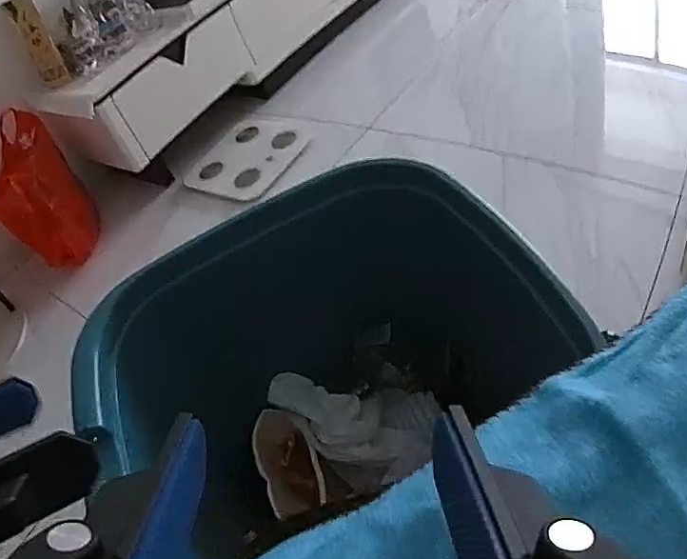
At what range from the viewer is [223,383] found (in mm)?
336

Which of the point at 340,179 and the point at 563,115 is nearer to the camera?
the point at 340,179

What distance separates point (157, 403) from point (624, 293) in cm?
90.8

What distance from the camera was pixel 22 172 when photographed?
1.293 meters

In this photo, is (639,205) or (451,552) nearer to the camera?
(451,552)

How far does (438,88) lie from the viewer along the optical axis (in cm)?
153.9

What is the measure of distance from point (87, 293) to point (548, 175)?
3.724 ft

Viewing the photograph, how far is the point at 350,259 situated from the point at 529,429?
0.645 feet

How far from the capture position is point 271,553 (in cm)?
12.8

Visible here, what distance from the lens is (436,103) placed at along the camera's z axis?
4.895 feet

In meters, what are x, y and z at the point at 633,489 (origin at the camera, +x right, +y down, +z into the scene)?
(0.062, 0.044, 0.107)

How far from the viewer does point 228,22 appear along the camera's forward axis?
5.019 ft

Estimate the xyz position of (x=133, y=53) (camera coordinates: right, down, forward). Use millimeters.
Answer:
(-551, -601, 1401)

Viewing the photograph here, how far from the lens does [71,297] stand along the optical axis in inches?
54.49

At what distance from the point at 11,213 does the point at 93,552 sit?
57.96 inches

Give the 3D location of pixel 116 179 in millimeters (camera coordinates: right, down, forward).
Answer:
(-690, -306, 1673)

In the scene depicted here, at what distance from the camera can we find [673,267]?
971mm

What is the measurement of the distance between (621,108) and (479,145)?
0.392 metres

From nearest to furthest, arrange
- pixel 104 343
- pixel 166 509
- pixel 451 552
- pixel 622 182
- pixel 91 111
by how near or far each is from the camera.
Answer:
pixel 166 509
pixel 451 552
pixel 104 343
pixel 622 182
pixel 91 111

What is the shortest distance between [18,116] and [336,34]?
42.81 inches

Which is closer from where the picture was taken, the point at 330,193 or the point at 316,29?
the point at 330,193

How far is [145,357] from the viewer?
0.941 feet

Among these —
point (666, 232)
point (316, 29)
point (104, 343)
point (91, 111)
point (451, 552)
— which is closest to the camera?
point (451, 552)
